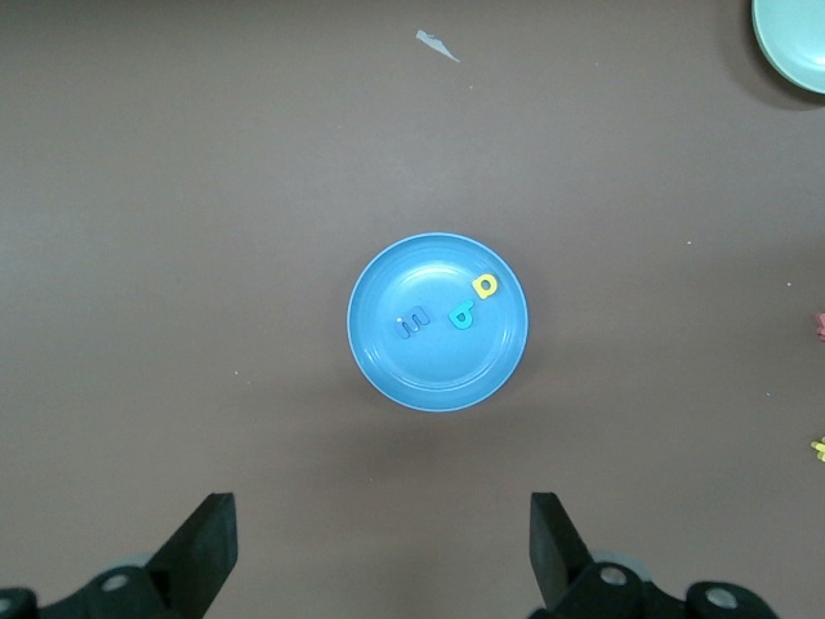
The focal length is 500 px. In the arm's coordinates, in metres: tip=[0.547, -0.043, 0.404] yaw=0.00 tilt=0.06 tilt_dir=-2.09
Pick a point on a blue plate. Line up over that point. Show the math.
Blue plate: at (436, 316)
Going straight down, the gripper lands at: (418, 320)
Gap right in the picture: about 0.020 m
Gap up in the picture: about 0.004 m
Picture right, in the arm's axes = (cos(yaw), sin(yaw)) = (cos(0.00), sin(0.00)) = (1.000, 0.000)
Picture up, in the arm's axes = (-sin(yaw), cos(yaw)) = (0.000, 1.000)
Move = gap right * picture right + gap up * picture up = 0.020 * (1.000, 0.000) + 0.004 * (0.000, 1.000) = (0.020, 0.004) m
Goal = tip + move = (0.547, -0.043) + (0.020, 0.004) = (0.567, -0.039) m
Length of the move = sqrt(0.020^2 + 0.004^2) = 0.02040 m
Lined up before the move (within 0.02 m)? 0.02040 >= 0.02, so no
